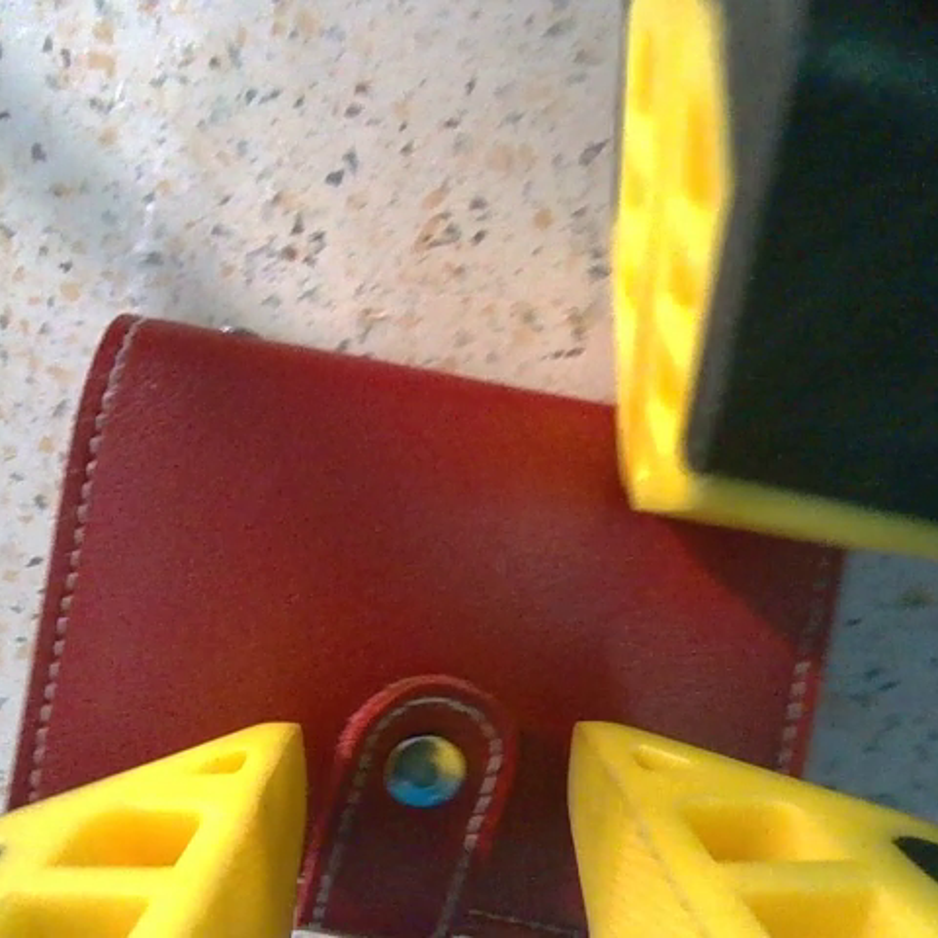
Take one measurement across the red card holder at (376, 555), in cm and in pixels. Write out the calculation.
Actual span ~ 10.4 cm
Opposite edges: (48, 587), (808, 733)
Span in the image = sqrt((808 - 48)**2 + (733 - 587)**2) = 774 px
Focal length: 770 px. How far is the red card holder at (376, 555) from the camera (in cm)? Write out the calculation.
Depth = focal length * actual span / span in the image = 770 * 10.4 / 774 = 10.3 cm
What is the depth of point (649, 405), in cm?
8.1
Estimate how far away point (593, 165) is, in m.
0.111
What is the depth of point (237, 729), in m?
0.100
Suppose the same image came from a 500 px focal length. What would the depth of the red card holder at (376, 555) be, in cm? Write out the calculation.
Depth = focal length * actual span / span in the image = 500 * 10.4 / 774 = 6.7 cm
